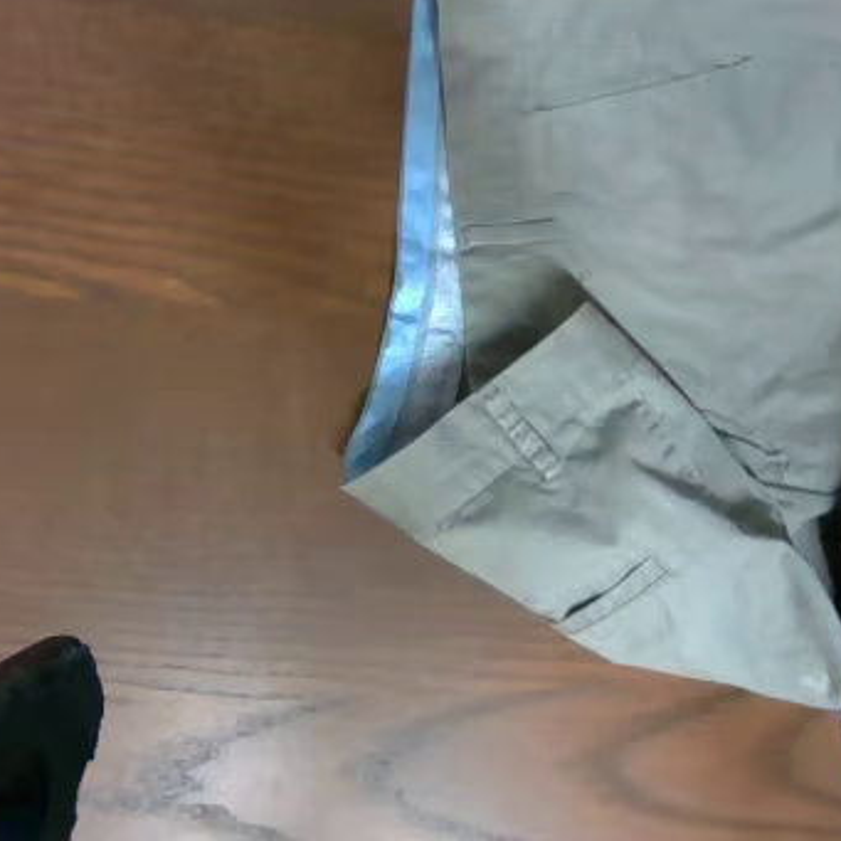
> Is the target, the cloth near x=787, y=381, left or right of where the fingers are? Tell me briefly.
Right, no doubt.
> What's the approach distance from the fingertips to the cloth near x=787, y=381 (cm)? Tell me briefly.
That'd be 33 cm.
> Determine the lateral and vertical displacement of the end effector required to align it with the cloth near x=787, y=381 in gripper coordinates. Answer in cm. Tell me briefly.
Go 17 cm right and 11 cm down.
